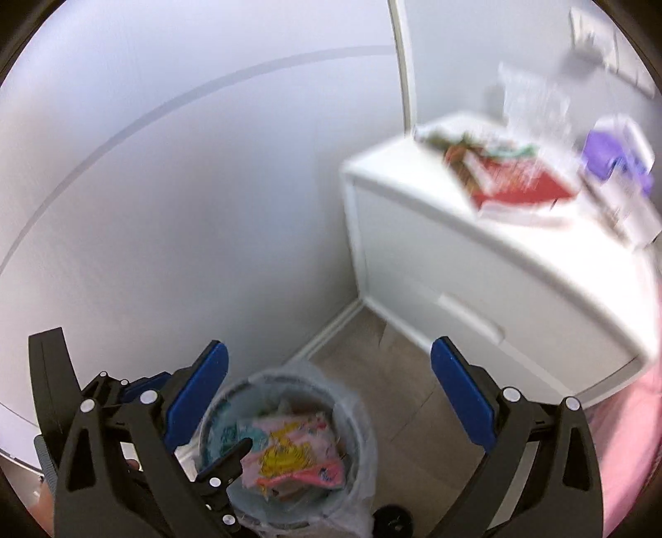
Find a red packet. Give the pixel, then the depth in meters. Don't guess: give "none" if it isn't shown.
(517, 186), 0.196 m
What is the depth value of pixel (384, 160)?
0.280 m
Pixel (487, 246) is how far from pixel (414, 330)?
0.244 m
